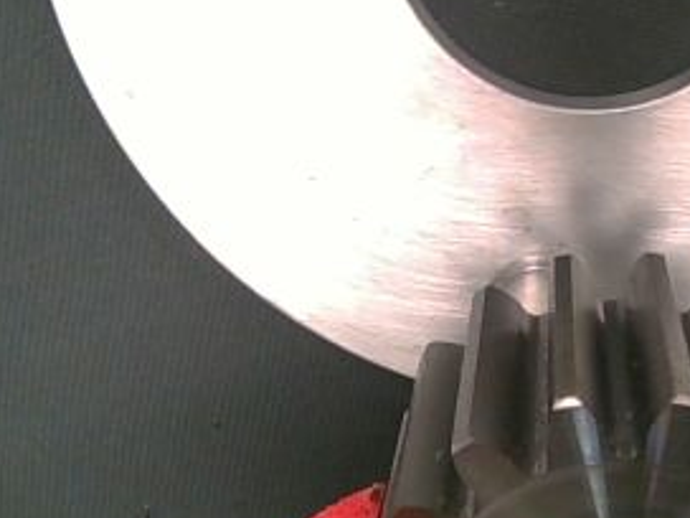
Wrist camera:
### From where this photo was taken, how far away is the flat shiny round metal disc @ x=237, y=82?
Approximately 13.3 cm

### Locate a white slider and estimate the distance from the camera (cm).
I don't see any white slider in this image.

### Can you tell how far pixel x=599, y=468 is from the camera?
Approximately 7.3 cm

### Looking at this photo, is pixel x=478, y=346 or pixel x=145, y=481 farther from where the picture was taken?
Pixel x=145, y=481

